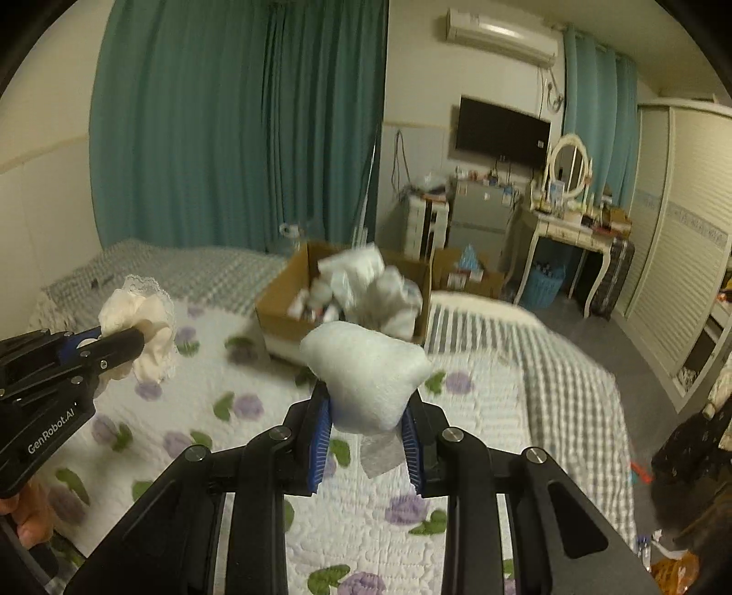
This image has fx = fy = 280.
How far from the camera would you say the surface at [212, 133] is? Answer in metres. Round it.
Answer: 1.24 metres
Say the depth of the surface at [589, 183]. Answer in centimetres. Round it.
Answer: 157 centimetres
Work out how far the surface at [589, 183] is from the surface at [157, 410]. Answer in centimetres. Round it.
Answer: 269 centimetres
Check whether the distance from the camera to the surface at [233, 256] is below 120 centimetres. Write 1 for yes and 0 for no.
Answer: 1
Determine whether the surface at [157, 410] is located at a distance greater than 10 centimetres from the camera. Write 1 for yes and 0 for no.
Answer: 1
